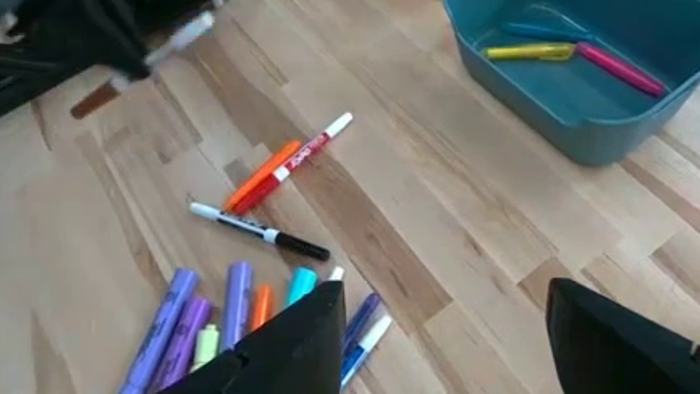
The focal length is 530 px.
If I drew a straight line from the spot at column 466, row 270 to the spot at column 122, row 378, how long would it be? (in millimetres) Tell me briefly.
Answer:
~277mm
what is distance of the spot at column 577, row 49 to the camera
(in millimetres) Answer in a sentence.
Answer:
That's 468mm.
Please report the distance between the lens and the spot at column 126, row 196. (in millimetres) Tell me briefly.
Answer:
Maybe 503mm.
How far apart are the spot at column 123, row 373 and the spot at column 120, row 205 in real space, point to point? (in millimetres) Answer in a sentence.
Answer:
My estimate is 157mm.
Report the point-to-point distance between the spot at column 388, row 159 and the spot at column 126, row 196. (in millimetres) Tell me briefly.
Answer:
Just about 245mm.
